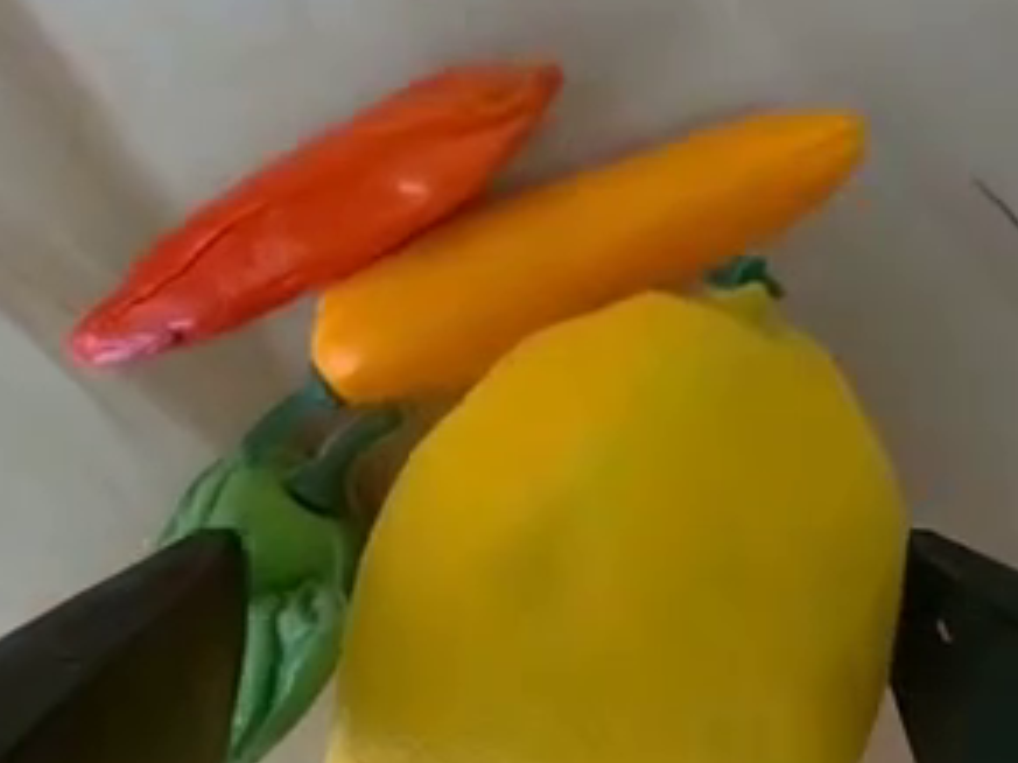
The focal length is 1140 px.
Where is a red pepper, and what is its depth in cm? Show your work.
Location: (400, 166)
Edge pixels: (75, 355), (559, 73)
Span in pixels = √((559 - 75)² + (355 - 73)²) = 560 px
Actual span ≈ 5.9 cm
Distance from the camera = focal length · actual span / span in pixels = 1140 · 5.9 / 560 = 12.0 cm
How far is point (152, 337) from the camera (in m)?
0.12
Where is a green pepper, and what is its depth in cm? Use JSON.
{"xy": [267, 498], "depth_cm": 12.0}
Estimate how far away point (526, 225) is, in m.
0.11
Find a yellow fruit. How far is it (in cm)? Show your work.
Location: (624, 610)
Edge pixels: (360, 586), (881, 690)
Span in pixels = √((881 - 360)² + (690 - 586)²) = 531 px
Actual span ≈ 4.6 cm
Distance from the camera = focal length · actual span / span in pixels = 1140 · 4.6 / 531 = 9.9 cm
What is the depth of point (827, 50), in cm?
11.8
